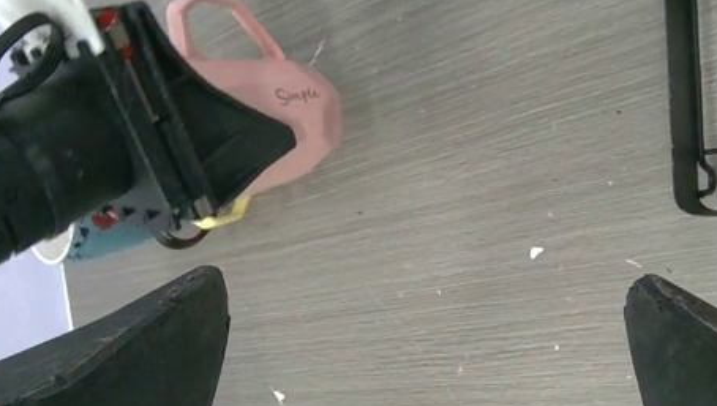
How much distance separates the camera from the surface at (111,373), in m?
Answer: I'd say 0.101 metres.
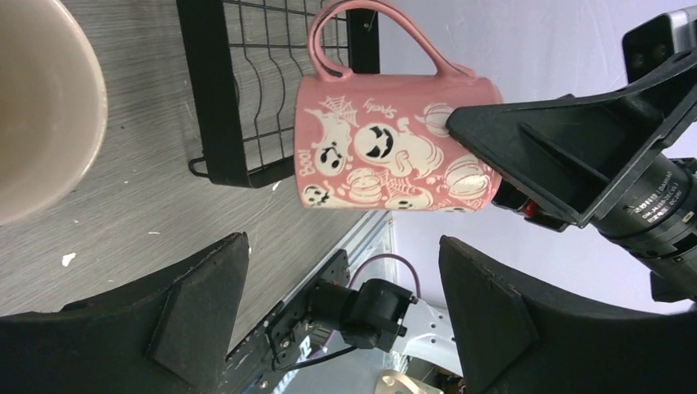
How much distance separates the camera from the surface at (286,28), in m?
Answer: I'd say 0.397 metres.
